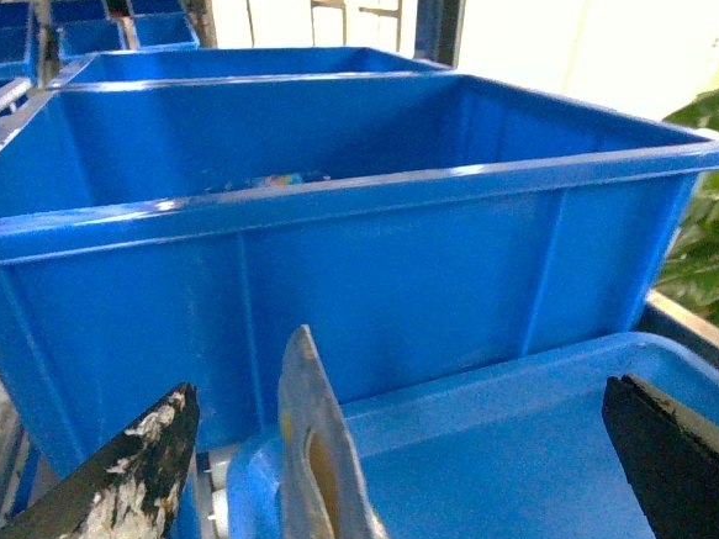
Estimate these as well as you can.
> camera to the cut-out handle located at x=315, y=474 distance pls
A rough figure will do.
Around 168 mm.
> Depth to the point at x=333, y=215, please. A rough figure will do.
Around 245 mm.
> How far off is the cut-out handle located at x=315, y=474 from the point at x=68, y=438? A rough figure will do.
Around 170 mm.
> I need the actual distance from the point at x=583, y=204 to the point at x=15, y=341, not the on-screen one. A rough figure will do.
Around 321 mm.
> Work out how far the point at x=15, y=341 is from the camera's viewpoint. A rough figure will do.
Around 226 mm.
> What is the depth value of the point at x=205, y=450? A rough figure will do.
Around 306 mm.
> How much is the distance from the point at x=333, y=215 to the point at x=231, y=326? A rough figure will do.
Around 81 mm.
